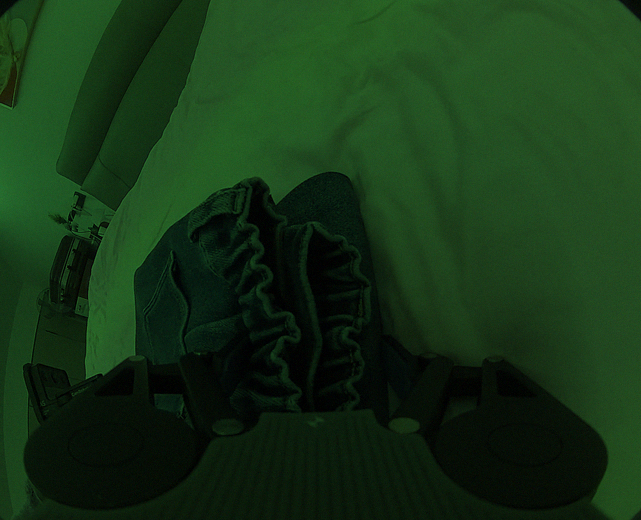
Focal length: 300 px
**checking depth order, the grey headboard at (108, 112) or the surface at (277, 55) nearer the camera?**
The surface at (277, 55).

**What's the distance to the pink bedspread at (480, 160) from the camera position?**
Roughly 11.4 cm.

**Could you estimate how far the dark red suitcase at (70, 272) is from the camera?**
Roughly 156.9 cm.

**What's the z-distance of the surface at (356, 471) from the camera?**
Roughly 4.3 cm.

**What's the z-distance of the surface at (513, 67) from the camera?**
Roughly 10.5 cm.

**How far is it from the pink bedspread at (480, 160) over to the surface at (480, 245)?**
Roughly 4.1 cm.

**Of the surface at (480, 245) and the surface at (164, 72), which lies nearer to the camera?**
The surface at (480, 245).

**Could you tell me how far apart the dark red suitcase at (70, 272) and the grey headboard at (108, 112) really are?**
Roughly 135.9 cm.

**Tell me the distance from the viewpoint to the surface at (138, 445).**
Roughly 4.4 cm.

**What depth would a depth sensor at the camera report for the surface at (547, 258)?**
Roughly 8.7 cm.

